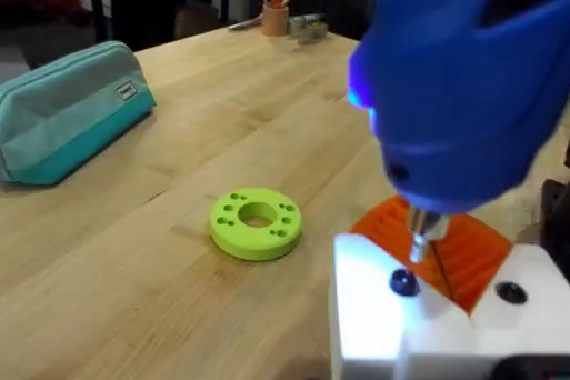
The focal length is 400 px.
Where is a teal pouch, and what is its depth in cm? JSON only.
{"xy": [58, 112], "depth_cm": 40.5}
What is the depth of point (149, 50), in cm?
69.0
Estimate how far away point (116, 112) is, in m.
0.47
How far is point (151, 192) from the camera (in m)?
0.41
